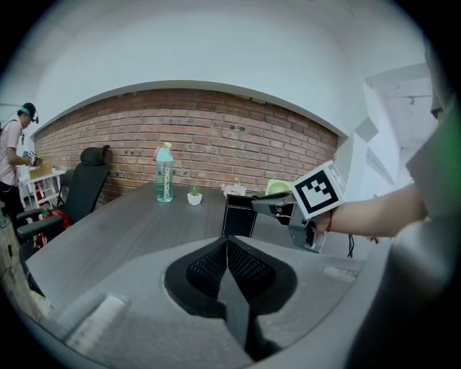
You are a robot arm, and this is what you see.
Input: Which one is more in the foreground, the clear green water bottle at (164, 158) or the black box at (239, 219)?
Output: The black box.
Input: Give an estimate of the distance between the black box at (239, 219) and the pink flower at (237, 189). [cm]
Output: ~28.0 cm.
